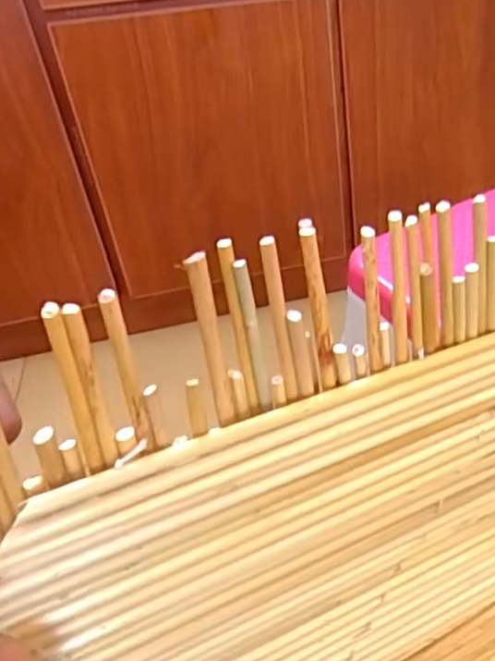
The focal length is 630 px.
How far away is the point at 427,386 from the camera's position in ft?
0.708

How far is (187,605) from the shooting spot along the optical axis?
0.218 meters

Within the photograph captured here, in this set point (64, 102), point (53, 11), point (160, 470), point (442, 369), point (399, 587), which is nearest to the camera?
point (160, 470)

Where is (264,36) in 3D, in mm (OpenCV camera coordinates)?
(25, -408, 843)

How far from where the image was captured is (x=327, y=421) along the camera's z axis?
0.207 metres

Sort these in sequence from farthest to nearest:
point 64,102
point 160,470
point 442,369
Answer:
point 64,102 → point 442,369 → point 160,470

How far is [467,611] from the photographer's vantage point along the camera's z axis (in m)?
0.280

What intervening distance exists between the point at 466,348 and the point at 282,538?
0.089 meters

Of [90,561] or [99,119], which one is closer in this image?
[90,561]

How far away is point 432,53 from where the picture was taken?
0.923 metres

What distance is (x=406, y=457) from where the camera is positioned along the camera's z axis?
0.750 feet

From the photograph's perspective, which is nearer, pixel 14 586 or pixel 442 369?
pixel 14 586

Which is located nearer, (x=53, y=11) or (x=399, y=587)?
(x=399, y=587)

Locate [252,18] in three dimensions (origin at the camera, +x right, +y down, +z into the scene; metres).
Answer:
(0.008, -0.425, 0.828)

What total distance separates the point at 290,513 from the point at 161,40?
0.777 m

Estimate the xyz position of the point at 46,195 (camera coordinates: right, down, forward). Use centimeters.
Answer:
(-28.9, -20.5, 98.5)

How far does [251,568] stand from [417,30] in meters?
0.895

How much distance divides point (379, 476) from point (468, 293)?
0.235 feet

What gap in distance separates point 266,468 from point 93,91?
2.658ft

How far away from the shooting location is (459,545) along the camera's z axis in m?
0.260

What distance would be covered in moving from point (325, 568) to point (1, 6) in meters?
0.822

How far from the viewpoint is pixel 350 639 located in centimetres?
25.5

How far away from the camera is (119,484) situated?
0.190m
